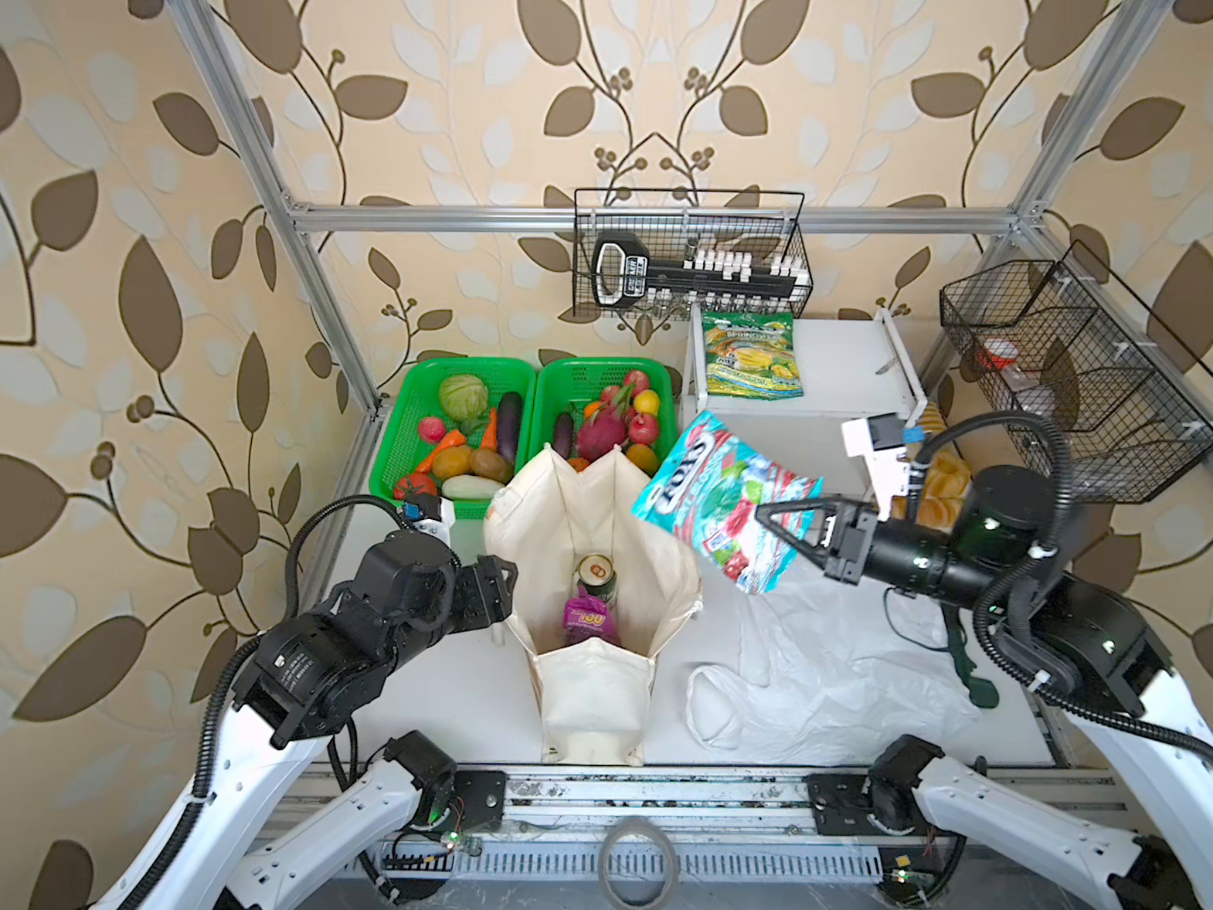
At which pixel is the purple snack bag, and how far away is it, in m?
(584, 616), 0.783 m
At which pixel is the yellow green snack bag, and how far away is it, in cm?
(755, 355), 77.9 cm
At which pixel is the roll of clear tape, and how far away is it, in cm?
(655, 830), 74.6 cm
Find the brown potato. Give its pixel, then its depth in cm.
(487, 464), 103.5 cm
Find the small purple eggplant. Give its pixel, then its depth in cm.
(563, 429), 113.4 cm
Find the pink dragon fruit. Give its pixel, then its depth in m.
(603, 431), 1.064 m
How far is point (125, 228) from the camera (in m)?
0.649
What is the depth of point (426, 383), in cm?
115.2
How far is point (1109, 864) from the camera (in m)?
0.475
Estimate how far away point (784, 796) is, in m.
0.763
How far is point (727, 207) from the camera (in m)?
0.933
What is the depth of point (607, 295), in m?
0.876
